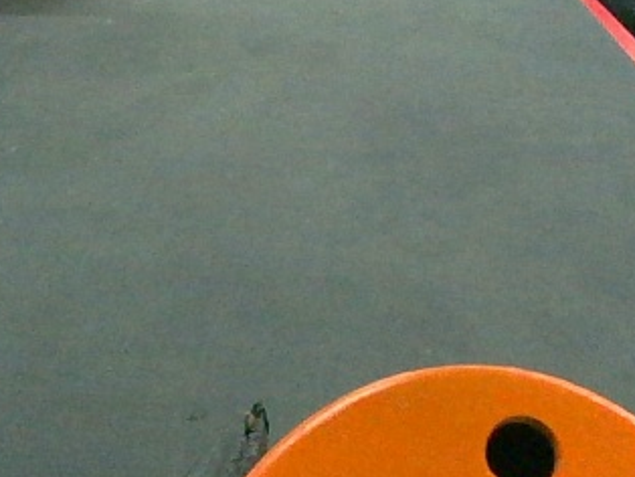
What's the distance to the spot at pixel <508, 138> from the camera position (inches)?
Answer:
The spot at pixel <508, 138> sits about 29.9 in away.
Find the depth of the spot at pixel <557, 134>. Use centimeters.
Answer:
76.7 cm.
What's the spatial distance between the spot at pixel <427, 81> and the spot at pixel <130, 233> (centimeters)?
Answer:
About 42.7 cm apart.
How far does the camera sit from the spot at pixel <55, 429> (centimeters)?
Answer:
Depth: 41.3 cm.
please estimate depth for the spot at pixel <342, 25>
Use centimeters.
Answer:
I'd say 107.2 cm.
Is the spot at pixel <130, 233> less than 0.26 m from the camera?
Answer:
No.
